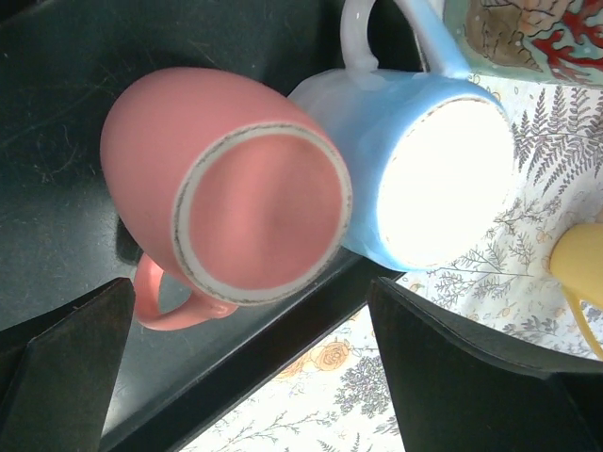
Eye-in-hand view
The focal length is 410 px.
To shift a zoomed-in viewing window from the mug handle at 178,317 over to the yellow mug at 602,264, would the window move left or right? right
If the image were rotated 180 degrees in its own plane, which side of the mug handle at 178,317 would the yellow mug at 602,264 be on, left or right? left
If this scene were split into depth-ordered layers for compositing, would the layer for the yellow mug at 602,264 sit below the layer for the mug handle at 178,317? yes
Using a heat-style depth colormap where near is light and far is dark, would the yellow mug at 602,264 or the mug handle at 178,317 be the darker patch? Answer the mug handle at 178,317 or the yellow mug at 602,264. the yellow mug
